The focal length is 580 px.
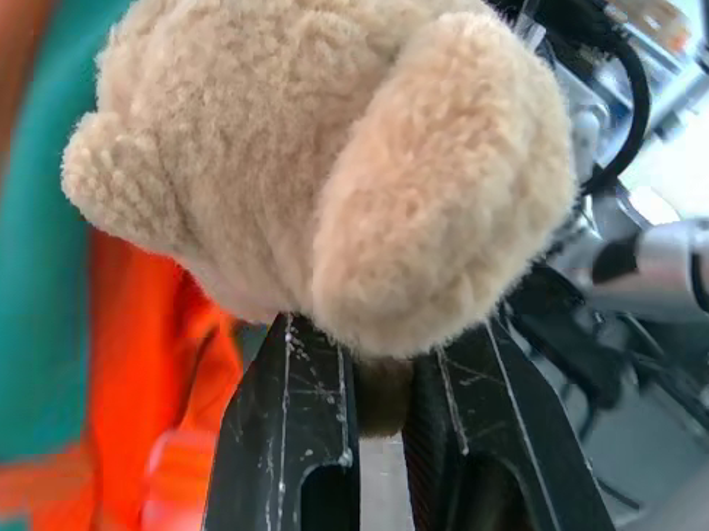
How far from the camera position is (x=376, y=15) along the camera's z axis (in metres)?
0.065

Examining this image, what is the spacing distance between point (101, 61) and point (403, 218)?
51 millimetres

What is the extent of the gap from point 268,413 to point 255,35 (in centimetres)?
4.4

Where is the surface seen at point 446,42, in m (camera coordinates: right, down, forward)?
(0.010, -0.024, 0.061)

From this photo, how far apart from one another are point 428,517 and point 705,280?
310mm

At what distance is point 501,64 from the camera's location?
59 mm

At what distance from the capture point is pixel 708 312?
327 mm

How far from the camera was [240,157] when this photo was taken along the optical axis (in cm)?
6.8

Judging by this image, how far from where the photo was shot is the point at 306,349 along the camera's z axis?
66 mm

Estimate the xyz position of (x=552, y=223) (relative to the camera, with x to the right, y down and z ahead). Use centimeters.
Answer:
(2.1, -0.5, 6.3)

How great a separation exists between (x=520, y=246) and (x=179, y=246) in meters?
0.042

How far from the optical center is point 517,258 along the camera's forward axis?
6.3cm

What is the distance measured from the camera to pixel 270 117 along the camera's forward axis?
0.066 m

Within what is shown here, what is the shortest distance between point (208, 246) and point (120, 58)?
0.092ft

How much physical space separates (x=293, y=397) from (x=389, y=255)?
0.063 ft

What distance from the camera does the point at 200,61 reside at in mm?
68

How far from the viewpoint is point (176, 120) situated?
0.069 metres

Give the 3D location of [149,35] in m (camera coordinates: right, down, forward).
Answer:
(-0.027, -0.031, 0.073)
